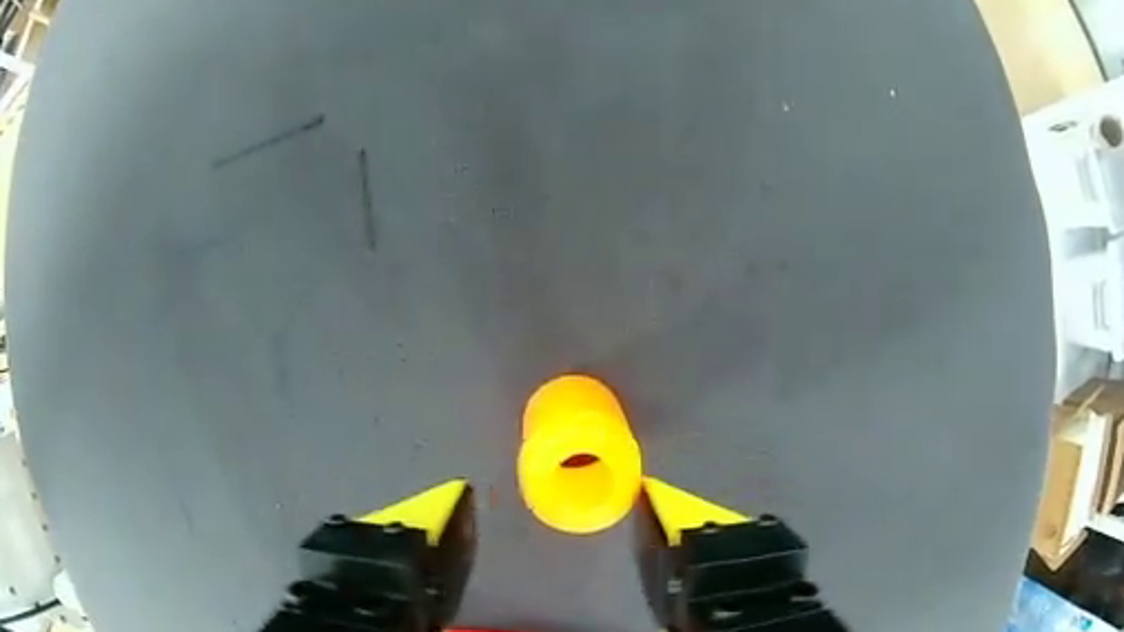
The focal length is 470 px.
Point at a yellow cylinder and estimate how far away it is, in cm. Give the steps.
Pixel: (599, 497)
Edges: (519, 454), (639, 454)
Apparent size = 639 − 519 = 120 px
Real size ≈ 2.7 cm
Depth = focal length × real size / apparent size = 470 × 2.7 / 120 = 10.6 cm
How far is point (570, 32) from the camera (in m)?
0.145
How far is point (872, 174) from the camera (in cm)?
14.6
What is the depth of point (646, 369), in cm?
14.8
